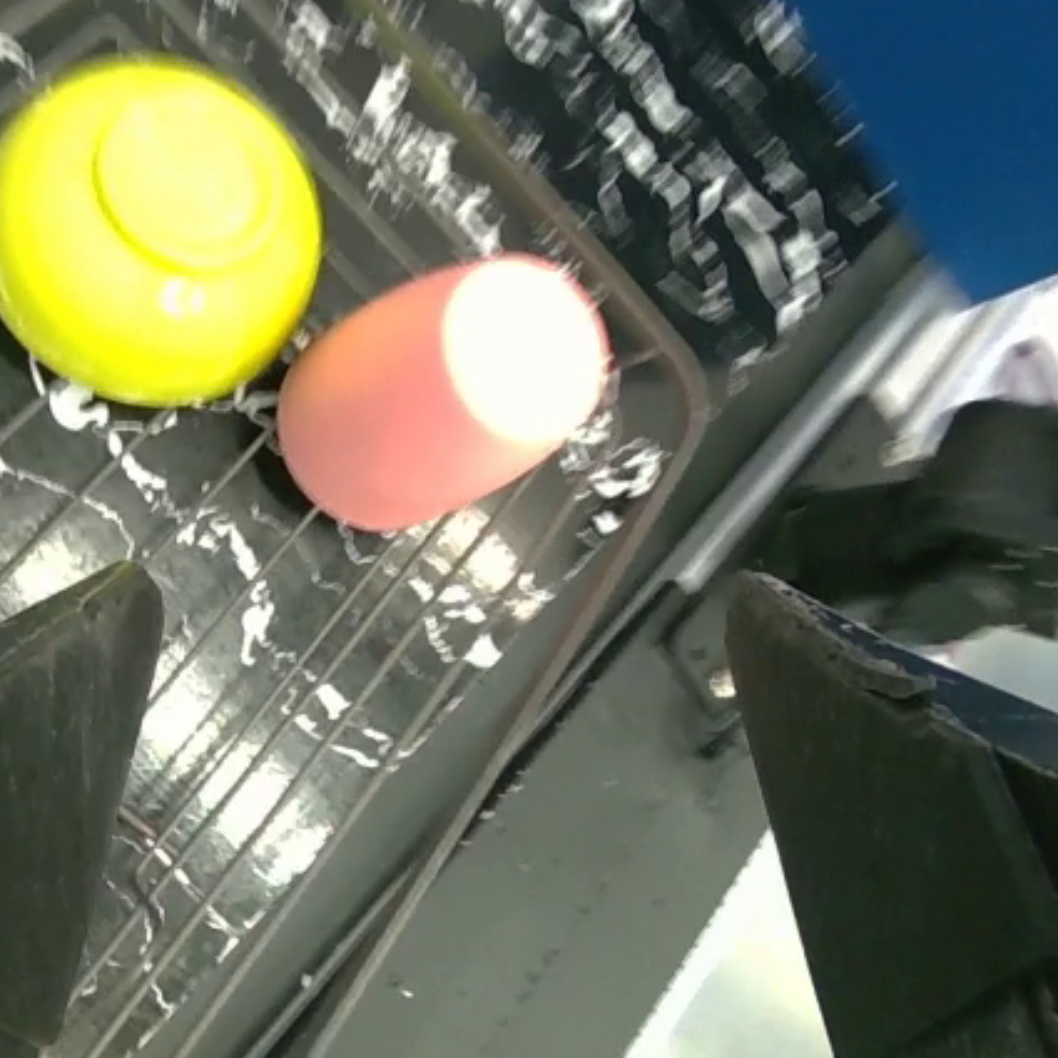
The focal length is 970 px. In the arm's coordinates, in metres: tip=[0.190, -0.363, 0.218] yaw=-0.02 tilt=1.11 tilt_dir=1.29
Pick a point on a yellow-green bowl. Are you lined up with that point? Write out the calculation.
Yellow-green bowl: pixel (148, 222)
Where the gripper would land if it went straight down: (163, 619)
Gap right in the image ~ -0.028 m
Gap up in the image ~ 0.107 m
Image right, in the arm's axes = (cos(yaw), sin(yaw)) = (cos(-0.02), sin(-0.02)) = (1.000, -0.020)
Image up, in the arm's axes = (-sin(yaw), cos(yaw)) = (0.020, 1.000)
Move = gap right * image right + gap up * image up = -0.028 * (1.000, -0.020) + 0.107 * (0.020, 1.000) = (-0.026, 0.108) m
Goal = tip + move = (0.190, -0.363) + (-0.026, 0.108) = (0.164, -0.255) m
Distance to move = sqrt((-0.026)**2 + 0.108**2) = 0.111 m
Lined up (within 0.02 m)? 0.111 >= 0.02, so no
